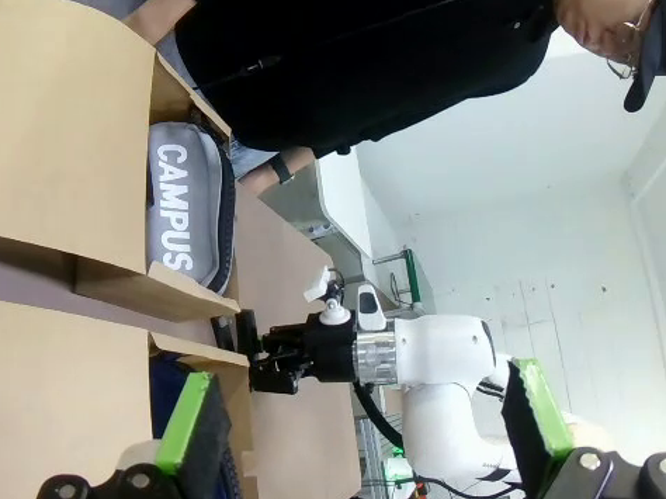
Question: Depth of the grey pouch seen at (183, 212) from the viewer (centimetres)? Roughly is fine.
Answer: about 52 centimetres

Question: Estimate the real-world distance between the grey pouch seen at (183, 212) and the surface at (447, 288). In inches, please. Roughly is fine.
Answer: about 126 inches

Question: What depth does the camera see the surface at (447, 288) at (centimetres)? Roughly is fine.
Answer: about 355 centimetres

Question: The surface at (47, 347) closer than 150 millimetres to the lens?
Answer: no

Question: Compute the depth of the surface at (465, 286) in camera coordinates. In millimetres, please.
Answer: about 3514 millimetres

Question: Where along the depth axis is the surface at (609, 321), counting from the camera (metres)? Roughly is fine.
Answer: about 3.17 metres

